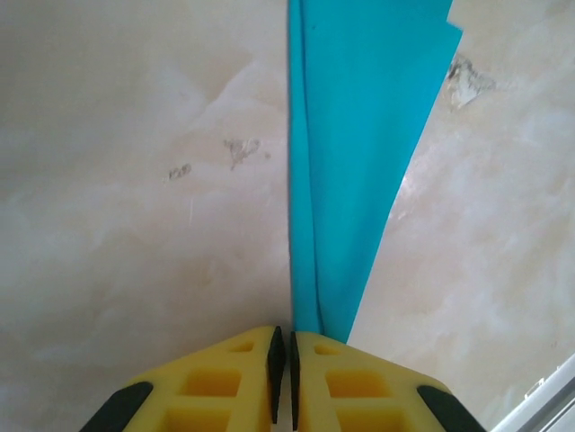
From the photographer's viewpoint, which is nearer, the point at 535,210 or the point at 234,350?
the point at 234,350

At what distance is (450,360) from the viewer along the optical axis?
0.110 metres

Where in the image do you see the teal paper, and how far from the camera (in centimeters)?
[350,162], 9.2 centimeters

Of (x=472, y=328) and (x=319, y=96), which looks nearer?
(x=319, y=96)

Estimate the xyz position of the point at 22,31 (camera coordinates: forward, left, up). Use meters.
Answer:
(0.070, 0.052, 0.037)

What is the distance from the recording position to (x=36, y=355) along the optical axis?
0.261ft

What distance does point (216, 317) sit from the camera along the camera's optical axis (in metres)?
0.089

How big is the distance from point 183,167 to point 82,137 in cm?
2.2

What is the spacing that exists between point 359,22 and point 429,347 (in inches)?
3.69

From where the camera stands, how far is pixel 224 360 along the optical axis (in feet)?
0.239

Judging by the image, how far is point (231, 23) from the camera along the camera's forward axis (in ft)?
0.260

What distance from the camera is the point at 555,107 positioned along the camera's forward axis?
0.106 metres

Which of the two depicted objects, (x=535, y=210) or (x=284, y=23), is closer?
(x=284, y=23)

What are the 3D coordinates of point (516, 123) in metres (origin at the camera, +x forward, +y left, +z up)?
(0.103, -0.069, 0.028)

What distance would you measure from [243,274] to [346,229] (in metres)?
0.030

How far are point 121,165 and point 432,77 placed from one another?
0.082 meters

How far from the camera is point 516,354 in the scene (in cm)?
11.7

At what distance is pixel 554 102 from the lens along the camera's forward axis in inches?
4.15
